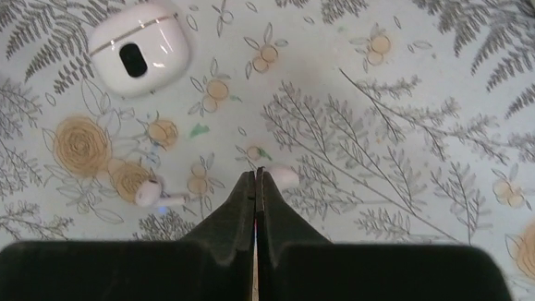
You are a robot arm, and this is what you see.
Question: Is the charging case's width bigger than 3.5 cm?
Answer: yes

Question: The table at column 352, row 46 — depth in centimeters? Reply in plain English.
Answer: Looking through the camera, the table is about 19.9 cm away.

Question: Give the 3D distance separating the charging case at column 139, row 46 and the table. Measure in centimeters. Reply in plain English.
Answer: The charging case and the table are 11.5 cm apart.

